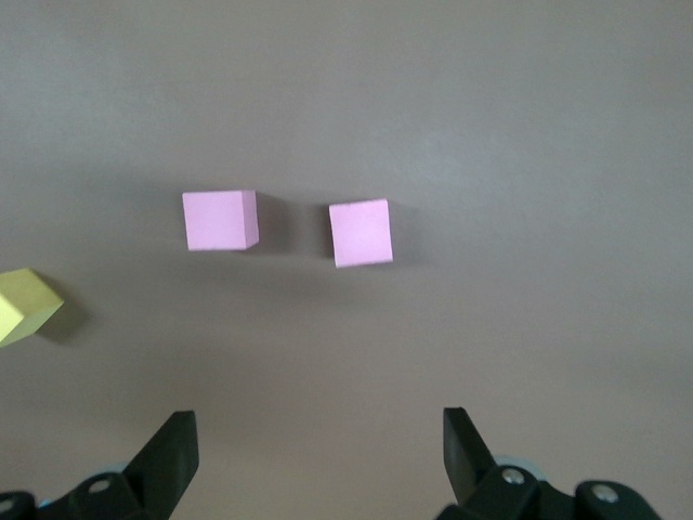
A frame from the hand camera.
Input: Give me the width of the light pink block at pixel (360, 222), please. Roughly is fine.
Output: 6 cm wide.
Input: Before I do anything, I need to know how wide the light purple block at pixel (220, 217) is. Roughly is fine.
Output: Maybe 8 cm.
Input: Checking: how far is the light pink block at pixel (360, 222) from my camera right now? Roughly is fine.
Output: It's roughly 43 cm from the lens.
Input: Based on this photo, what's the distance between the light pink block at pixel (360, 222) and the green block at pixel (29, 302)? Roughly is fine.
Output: About 38 cm, straight-line.
